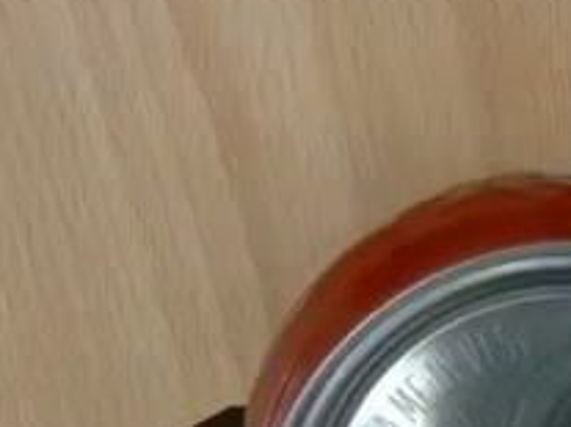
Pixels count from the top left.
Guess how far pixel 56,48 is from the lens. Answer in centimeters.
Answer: Around 20.8 cm.
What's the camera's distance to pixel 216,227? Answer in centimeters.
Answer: Somewhere near 20.3 cm.
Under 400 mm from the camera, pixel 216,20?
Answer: yes
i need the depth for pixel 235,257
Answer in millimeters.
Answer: 203 mm from the camera.
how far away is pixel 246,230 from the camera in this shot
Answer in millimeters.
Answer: I'd estimate 203 mm.
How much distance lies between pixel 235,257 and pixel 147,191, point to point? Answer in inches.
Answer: I'd say 0.9 in.
